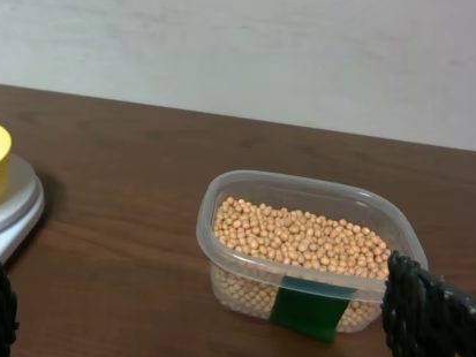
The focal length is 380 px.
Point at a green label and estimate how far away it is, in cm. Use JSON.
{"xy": [307, 312], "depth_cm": 26.2}
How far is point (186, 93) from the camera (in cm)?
61.2
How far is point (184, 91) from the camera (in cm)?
61.0
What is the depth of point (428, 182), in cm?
48.1
